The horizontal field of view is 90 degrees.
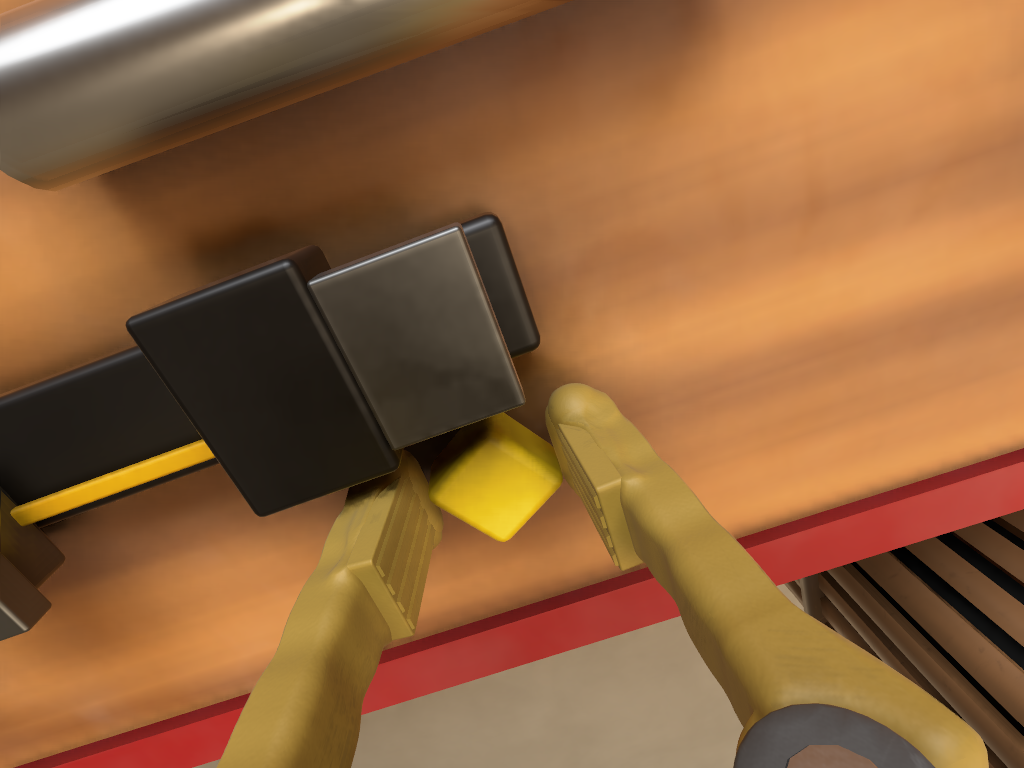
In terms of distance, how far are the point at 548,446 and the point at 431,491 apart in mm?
33

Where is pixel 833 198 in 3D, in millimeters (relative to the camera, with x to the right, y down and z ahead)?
(80, -46, 126)

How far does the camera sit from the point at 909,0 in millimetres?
111

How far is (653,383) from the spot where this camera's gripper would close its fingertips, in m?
0.050

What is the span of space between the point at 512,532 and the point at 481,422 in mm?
31

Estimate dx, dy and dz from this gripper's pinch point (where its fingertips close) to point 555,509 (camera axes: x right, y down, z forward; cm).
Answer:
(1.9, 1.7, 2.1)

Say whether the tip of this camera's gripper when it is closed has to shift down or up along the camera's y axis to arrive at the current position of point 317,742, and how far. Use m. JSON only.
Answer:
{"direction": "down", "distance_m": 0.032}

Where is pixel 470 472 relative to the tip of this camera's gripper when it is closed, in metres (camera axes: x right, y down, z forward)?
(-0.005, 0.000, -0.011)

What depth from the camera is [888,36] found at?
0.372 feet

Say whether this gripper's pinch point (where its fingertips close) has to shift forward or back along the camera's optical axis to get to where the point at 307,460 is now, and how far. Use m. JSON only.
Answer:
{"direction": "back", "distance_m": 0.028}

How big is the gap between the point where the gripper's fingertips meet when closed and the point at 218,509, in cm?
8.0

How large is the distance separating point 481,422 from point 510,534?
3.1cm

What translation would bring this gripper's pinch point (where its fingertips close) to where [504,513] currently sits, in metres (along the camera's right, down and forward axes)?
(0.003, 0.012, -0.005)

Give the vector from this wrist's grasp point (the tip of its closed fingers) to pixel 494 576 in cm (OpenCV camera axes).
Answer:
(0.0, 4.1, 3.0)

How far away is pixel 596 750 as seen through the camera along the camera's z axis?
4.992 ft

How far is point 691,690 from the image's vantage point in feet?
4.768

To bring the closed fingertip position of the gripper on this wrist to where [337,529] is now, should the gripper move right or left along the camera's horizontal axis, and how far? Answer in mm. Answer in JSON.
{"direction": "left", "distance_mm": 33}

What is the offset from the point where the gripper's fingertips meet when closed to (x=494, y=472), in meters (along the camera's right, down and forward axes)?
(0.001, 0.000, -0.010)

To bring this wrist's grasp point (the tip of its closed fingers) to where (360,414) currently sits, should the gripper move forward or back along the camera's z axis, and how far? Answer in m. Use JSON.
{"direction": "back", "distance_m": 0.031}

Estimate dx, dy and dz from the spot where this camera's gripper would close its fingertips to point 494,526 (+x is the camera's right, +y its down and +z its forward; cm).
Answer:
(0.1, 1.5, -0.4)
